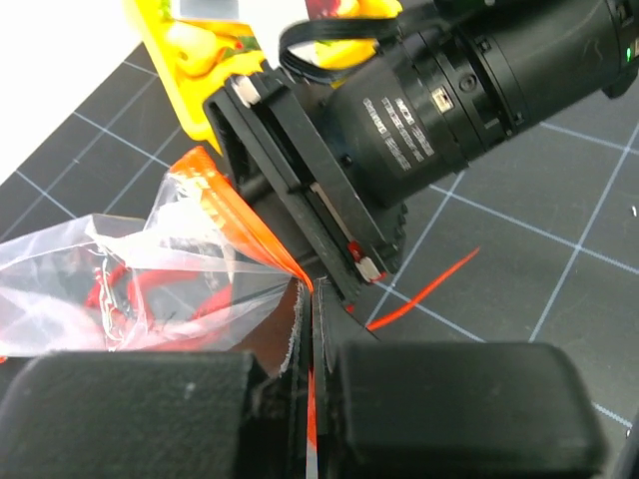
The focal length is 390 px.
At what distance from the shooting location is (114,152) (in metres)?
0.485

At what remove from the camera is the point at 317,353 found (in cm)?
8.1

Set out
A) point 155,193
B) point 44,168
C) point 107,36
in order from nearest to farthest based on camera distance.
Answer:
point 155,193, point 44,168, point 107,36

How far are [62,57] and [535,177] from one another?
601mm

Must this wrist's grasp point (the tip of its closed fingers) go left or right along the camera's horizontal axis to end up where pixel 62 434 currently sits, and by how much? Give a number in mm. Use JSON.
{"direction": "left", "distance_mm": 17}

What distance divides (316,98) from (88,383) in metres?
0.142

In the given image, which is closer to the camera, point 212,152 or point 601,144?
point 601,144

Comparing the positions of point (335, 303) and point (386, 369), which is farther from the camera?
point (335, 303)

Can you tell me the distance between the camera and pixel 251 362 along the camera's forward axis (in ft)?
0.115

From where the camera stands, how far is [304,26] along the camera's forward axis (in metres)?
0.132

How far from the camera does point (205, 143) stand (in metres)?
0.451

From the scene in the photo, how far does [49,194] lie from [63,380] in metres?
0.551

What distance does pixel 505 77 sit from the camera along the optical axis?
0.126 metres

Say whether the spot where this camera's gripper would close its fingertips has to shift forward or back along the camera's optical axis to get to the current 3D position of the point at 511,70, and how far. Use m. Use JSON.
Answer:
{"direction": "back", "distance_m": 0.024}

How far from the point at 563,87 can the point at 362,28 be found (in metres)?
0.070

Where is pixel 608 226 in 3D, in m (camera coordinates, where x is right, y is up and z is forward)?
(0.226, 0.012, 0.304)

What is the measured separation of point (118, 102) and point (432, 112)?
1.717 ft

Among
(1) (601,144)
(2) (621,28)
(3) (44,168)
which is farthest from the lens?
(3) (44,168)

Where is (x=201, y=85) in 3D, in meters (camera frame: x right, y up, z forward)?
(-0.149, 0.196, 0.488)

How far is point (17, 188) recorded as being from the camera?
0.500 meters

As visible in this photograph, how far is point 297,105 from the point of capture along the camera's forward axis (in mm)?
139

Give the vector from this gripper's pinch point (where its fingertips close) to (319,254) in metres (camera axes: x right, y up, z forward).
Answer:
(0.003, 0.013, 0.006)

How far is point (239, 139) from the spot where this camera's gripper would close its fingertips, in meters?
0.067

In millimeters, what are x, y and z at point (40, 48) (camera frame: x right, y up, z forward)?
(-363, 251, 503)

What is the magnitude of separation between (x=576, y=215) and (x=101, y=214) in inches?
18.64

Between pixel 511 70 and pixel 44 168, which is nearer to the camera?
pixel 511 70

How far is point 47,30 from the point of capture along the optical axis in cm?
50.1
